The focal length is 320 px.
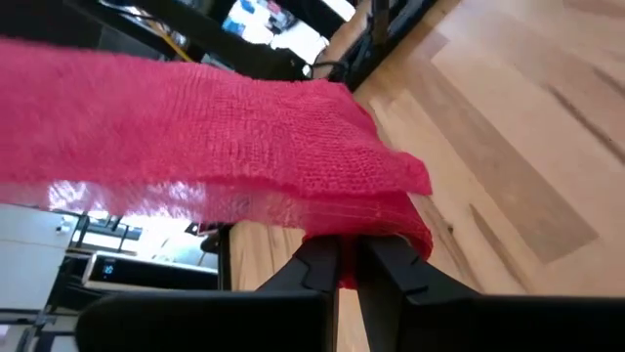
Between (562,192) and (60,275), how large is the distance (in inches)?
196.58

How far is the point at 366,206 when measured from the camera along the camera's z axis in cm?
9.1

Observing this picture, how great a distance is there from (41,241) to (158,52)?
4125 mm

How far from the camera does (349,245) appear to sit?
0.08 meters

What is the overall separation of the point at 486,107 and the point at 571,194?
119mm

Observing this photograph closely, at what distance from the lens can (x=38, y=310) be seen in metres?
3.55

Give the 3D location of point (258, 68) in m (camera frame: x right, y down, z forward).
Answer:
(-0.085, -0.163, 0.468)

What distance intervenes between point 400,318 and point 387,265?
0.01m

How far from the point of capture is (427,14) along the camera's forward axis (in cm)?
43.1

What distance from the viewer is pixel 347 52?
0.51 metres

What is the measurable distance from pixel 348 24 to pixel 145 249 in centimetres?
435.2

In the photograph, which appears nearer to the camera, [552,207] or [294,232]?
[552,207]

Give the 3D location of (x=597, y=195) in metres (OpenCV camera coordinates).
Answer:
(0.216, 0.012, 0.239)

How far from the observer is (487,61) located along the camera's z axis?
0.34 m

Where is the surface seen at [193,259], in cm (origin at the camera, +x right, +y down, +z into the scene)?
(-112.7, 74.5, 291.7)

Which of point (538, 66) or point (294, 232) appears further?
point (294, 232)

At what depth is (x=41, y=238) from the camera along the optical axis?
3720 millimetres

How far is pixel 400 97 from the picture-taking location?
42.6cm

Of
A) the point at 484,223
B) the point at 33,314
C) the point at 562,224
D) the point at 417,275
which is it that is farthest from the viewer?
the point at 33,314

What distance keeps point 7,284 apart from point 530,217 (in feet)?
16.14

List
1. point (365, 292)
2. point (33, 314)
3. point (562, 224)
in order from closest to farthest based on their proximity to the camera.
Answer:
point (365, 292), point (562, 224), point (33, 314)

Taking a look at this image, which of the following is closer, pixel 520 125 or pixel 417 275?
pixel 417 275

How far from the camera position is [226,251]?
685 mm
